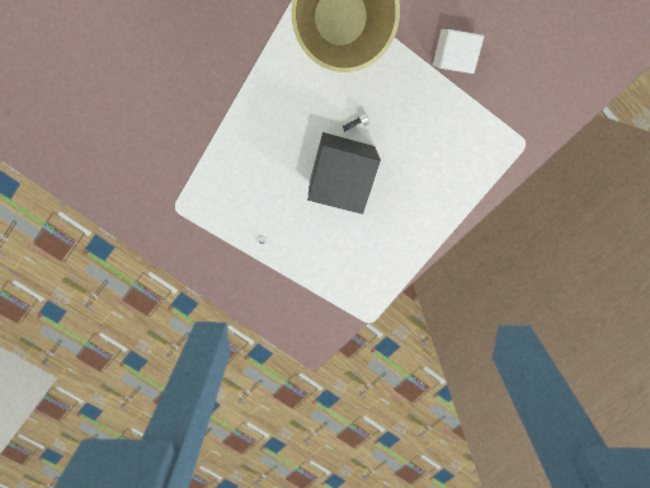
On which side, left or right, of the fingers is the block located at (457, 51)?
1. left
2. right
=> 2.
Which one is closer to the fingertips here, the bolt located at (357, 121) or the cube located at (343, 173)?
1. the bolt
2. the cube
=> 2.
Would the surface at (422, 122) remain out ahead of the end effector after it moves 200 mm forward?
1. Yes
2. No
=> 1.
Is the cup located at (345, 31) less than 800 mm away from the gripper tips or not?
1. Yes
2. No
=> 1.
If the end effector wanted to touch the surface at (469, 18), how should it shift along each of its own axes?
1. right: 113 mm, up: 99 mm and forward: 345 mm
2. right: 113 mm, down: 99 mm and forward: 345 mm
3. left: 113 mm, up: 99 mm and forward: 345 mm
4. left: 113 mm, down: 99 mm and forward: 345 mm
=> 1.
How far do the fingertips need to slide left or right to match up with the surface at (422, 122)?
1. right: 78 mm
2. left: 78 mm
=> 1.
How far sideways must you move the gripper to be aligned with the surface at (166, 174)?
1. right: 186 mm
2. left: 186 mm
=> 2.
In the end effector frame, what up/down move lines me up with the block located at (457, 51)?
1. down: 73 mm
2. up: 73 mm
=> 2.
